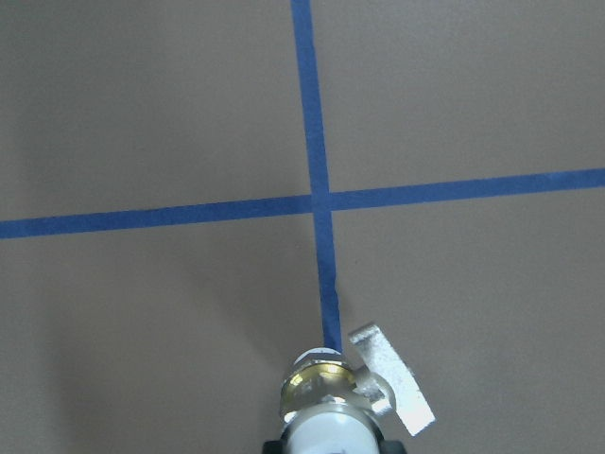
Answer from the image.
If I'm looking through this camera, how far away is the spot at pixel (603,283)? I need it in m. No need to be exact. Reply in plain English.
Maybe 0.24 metres.
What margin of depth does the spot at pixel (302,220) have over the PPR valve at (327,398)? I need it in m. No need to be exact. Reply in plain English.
It's 0.06 metres farther away.
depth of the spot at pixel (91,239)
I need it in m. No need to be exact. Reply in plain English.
Approximately 0.24 metres.
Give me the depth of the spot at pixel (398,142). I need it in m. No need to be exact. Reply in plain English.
Roughly 0.24 metres.
